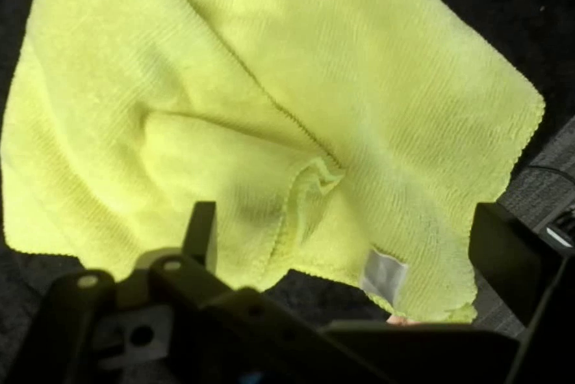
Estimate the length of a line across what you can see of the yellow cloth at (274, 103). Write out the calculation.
True size ≈ 20.6 cm
Edges: (17, 68), (528, 139)
Size in pixels = √((528 − 17)² + (139 − 68)²) = 516 px
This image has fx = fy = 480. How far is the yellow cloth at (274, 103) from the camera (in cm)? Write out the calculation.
Depth = focal length × true size / size in pixels = 480 × 20.6 / 516 = 19.2 cm
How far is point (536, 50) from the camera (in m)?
0.192
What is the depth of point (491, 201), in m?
0.194
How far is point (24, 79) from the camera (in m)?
0.195
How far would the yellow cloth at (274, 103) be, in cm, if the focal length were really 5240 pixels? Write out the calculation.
Depth = focal length × true size / size in pixels = 5240 × 20.6 / 516 = 209.2 cm
